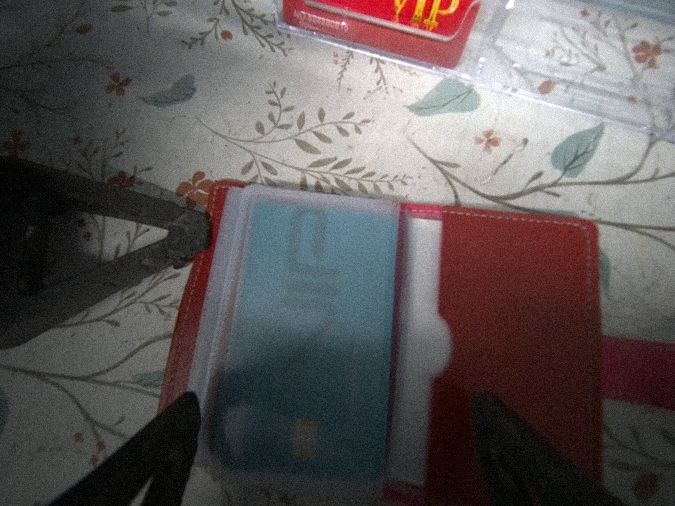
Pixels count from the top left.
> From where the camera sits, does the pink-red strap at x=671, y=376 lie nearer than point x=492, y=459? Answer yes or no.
no
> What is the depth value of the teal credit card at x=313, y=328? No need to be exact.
~101 millimetres
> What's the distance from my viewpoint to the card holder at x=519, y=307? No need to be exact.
~107 millimetres
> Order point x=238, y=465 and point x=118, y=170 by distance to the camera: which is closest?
point x=238, y=465
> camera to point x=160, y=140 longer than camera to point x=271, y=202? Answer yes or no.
yes
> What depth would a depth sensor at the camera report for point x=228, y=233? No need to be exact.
~111 millimetres
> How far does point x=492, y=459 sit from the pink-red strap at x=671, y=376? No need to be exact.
~83 millimetres
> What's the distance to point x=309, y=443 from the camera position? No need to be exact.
~95 millimetres
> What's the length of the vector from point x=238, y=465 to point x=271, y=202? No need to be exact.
~85 millimetres
